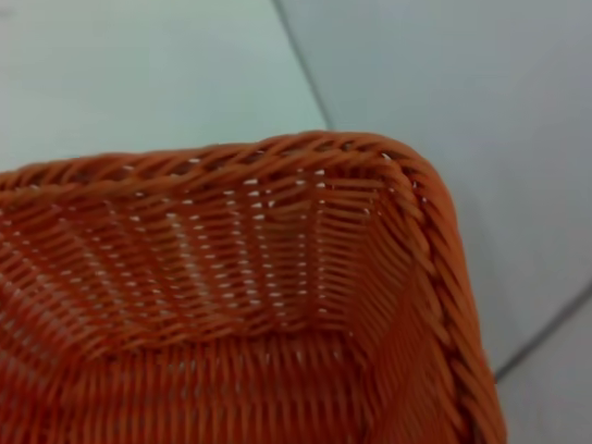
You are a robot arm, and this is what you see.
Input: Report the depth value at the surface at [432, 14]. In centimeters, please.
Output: 31.1 cm.
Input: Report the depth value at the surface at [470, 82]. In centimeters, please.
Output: 28.8 cm.
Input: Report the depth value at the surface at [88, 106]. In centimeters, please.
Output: 37.8 cm.
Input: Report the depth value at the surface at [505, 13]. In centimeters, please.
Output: 26.9 cm.
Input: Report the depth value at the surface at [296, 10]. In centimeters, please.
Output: 46.8 cm.
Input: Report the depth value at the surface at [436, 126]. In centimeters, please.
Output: 31.4 cm.
